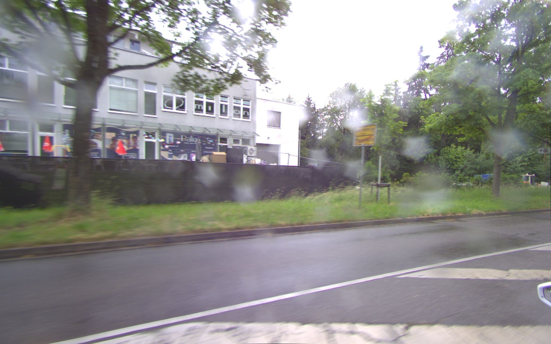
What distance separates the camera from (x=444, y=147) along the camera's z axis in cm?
5564

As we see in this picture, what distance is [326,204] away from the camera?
9.78m

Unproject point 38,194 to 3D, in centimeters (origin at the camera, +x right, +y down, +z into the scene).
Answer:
(-835, 69, 986)

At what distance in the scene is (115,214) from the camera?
22.6 feet

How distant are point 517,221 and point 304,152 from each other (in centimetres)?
5539

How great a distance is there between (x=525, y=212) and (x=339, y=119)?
2146 inches

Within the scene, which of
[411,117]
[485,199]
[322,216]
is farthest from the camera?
[411,117]

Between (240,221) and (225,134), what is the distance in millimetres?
19460

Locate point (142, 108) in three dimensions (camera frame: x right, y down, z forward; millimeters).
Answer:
(-10138, -4739, 21201)

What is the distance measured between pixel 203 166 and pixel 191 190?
3.90 feet

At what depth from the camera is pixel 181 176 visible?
40.6 feet

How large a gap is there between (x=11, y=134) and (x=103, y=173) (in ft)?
38.0

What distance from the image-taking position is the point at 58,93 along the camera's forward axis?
1820cm

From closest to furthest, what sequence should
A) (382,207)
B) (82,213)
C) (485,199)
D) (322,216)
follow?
(82,213) < (322,216) < (382,207) < (485,199)

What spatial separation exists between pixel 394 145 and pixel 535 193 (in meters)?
37.7

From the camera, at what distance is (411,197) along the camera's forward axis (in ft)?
45.4

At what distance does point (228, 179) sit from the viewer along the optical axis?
1349cm

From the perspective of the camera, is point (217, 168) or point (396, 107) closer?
point (396, 107)

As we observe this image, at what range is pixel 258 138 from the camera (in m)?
29.9

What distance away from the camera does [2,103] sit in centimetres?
1668

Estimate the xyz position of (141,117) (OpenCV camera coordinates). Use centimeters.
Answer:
(-1020, -410, 2121)

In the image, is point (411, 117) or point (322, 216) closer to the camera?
point (322, 216)

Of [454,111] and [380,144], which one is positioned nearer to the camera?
[380,144]
